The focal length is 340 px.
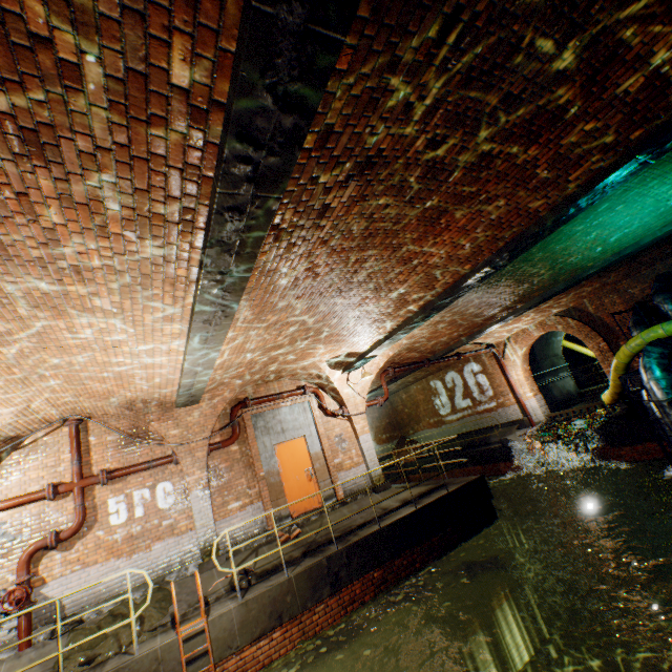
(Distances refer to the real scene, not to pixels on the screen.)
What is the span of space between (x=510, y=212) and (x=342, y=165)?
3248mm

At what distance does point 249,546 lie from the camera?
8852mm

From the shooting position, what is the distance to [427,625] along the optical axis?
25.9 ft

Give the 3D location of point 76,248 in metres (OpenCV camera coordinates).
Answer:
(-2.56, -0.86, 3.30)

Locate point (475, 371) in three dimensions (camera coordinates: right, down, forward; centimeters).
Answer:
(759, 192, 1833)

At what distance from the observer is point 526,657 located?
859 centimetres

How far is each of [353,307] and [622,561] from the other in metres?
13.1

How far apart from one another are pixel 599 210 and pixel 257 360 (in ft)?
26.2

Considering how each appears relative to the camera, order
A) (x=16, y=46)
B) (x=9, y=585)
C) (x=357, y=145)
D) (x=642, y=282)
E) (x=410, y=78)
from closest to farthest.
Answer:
(x=16, y=46), (x=410, y=78), (x=357, y=145), (x=9, y=585), (x=642, y=282)

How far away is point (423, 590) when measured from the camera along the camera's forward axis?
8.19 m

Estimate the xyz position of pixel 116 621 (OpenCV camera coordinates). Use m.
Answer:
(-4.49, 5.82, 6.86)

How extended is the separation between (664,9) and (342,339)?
716cm

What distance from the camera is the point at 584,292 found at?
1295cm

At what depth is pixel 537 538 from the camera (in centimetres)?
1408

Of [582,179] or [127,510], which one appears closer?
[582,179]

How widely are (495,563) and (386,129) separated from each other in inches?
435

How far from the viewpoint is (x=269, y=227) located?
10.9 feet

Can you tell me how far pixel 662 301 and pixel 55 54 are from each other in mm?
14841

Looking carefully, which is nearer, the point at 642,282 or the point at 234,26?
the point at 234,26

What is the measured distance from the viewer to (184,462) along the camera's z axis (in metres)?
8.85

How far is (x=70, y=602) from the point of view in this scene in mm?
7145

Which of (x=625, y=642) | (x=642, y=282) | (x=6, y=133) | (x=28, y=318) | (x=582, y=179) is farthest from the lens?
(x=642, y=282)

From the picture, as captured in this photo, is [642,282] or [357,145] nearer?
[357,145]
